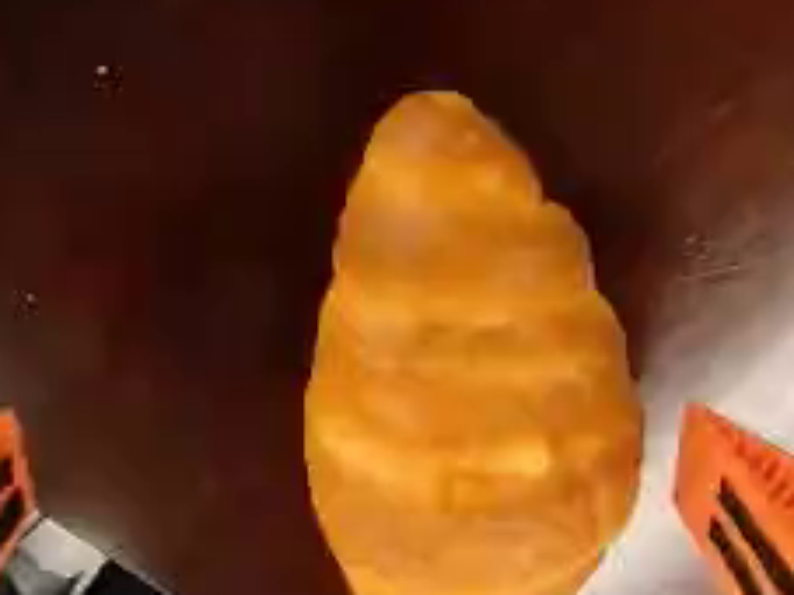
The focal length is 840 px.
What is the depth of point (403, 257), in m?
0.149
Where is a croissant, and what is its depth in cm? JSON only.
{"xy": [470, 407], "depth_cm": 14.8}
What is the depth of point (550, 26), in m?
0.163
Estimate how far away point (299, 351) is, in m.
0.192
